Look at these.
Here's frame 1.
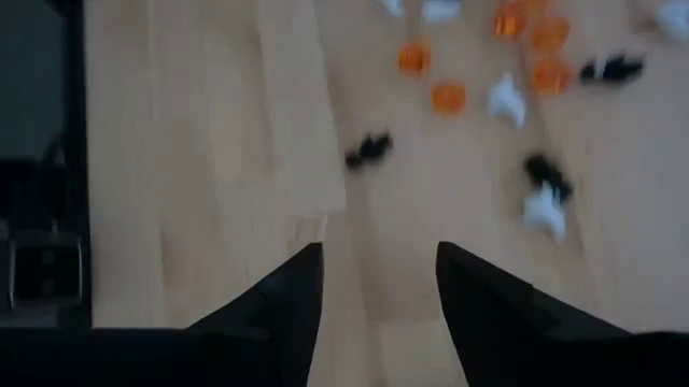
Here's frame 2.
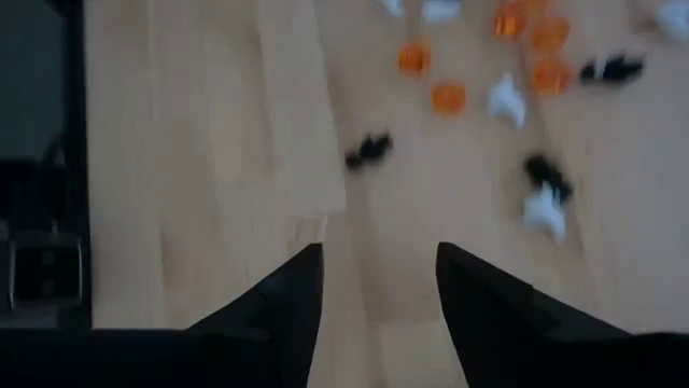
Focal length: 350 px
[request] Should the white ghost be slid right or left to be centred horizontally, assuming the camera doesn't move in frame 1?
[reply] left
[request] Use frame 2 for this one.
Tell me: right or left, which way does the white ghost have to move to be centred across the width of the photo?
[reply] left
